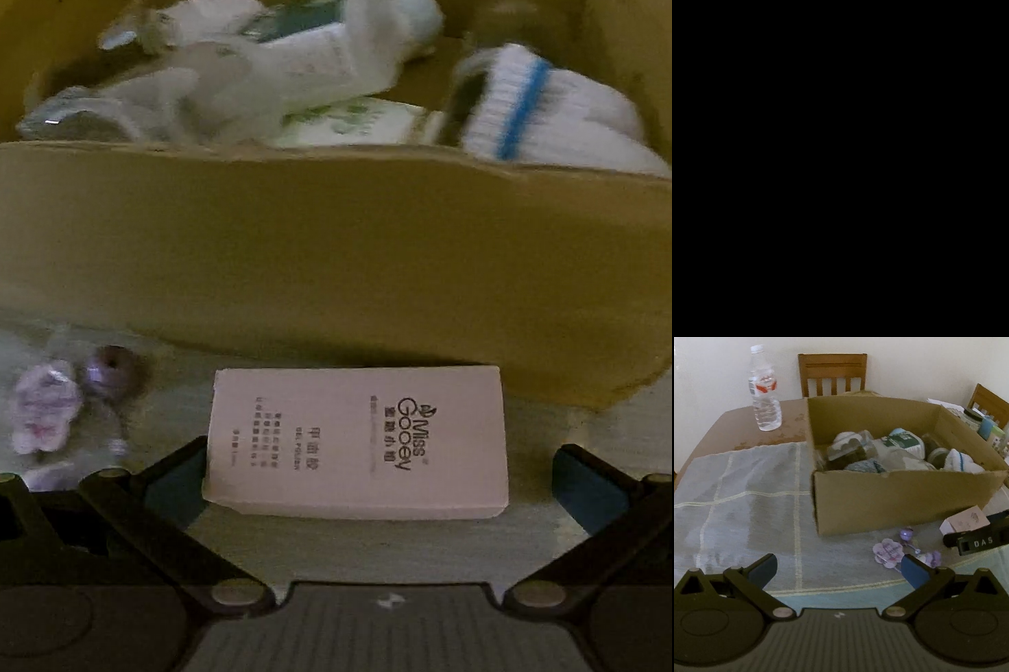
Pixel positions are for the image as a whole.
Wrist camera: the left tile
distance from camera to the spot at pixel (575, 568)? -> About 5.8 centimetres.
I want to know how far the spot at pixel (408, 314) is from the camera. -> Depth: 10.8 centimetres.
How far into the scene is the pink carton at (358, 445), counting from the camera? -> It's roughly 11.2 centimetres from the lens.
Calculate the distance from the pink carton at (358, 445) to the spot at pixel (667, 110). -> They're about 12.5 centimetres apart.
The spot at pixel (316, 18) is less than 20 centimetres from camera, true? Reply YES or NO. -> YES
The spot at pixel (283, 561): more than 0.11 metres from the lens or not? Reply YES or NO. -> YES
